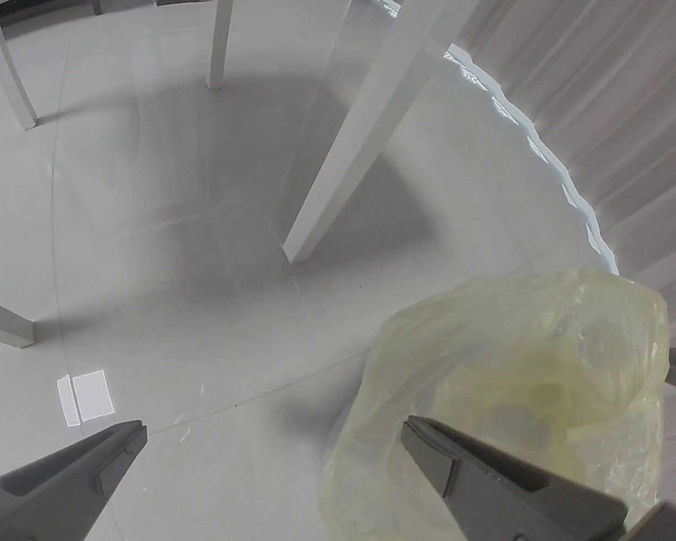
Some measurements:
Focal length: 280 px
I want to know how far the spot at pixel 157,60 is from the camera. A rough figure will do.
About 17 in from the camera.
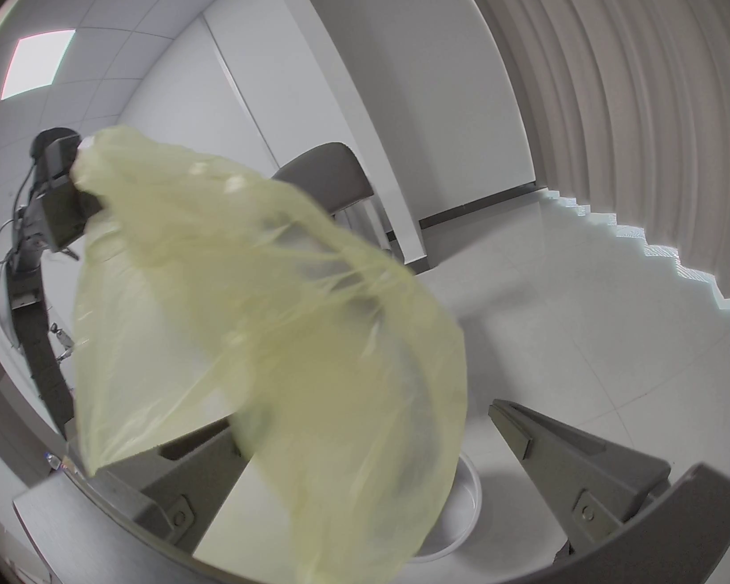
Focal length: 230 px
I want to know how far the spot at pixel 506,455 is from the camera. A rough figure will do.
About 17 in from the camera.
